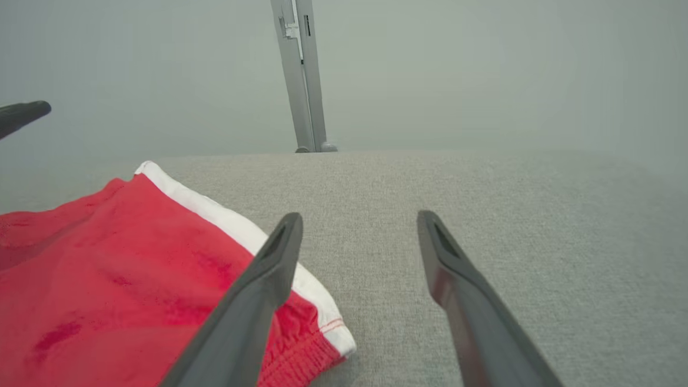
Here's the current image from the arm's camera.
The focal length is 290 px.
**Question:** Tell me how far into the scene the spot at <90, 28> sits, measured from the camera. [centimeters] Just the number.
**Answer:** 57.9

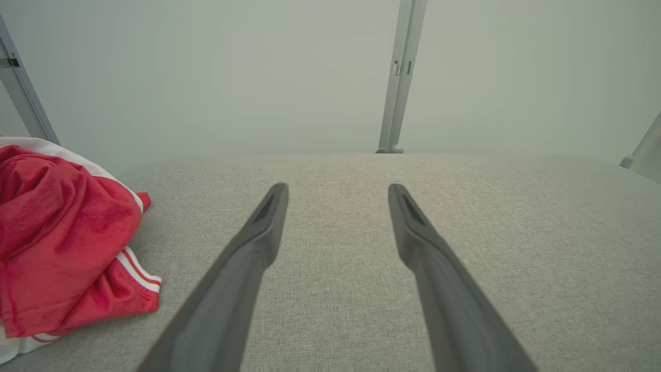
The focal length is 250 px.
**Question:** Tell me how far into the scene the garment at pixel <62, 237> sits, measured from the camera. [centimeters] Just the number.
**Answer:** 19.1

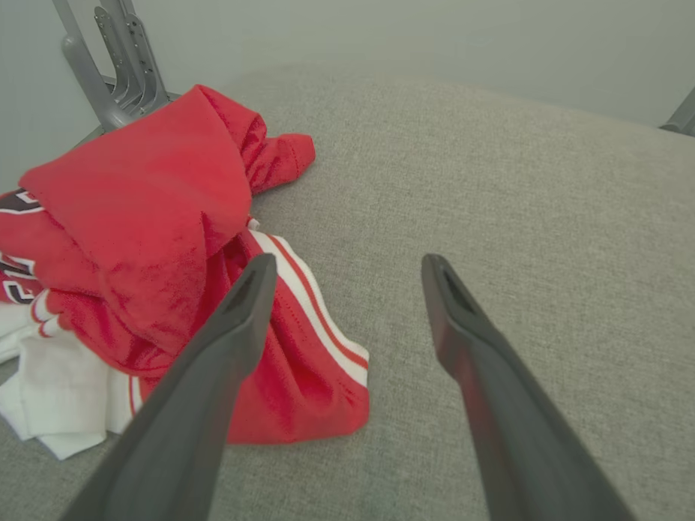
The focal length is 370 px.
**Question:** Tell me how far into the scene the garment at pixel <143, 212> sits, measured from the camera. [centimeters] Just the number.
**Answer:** 12.1

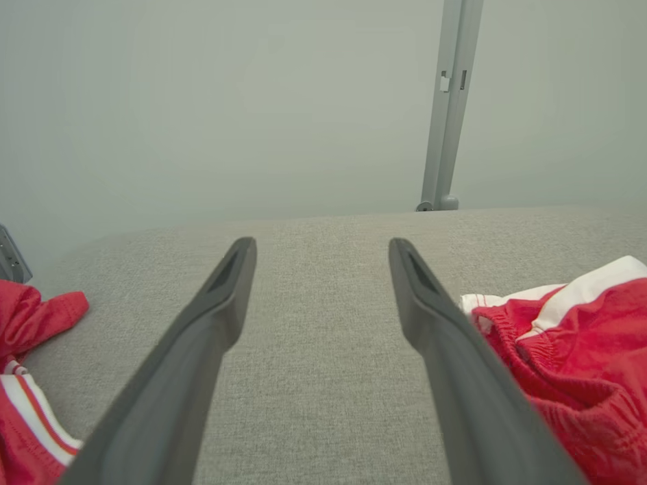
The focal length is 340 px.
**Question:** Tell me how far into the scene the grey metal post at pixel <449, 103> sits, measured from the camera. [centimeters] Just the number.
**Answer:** 64.0

